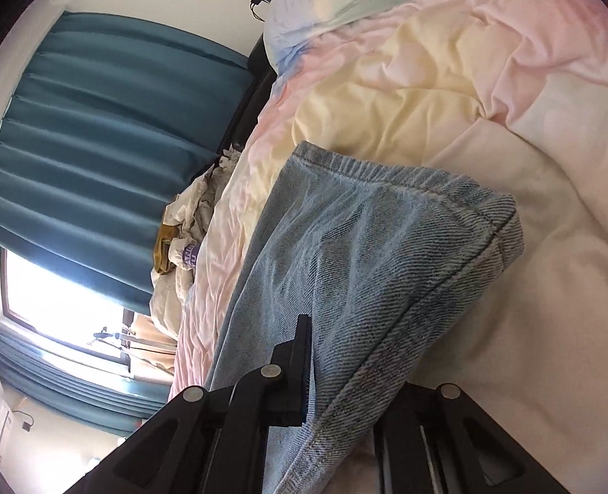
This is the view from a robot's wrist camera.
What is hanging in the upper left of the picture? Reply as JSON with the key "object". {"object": "blue curtain"}
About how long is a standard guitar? About 1 metre
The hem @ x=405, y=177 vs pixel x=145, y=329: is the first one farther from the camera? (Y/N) N
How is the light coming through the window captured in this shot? The window is overexposed and looks almost pure white.
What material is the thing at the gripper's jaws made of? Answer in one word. Denim
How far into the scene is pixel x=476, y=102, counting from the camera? 10.8 cm
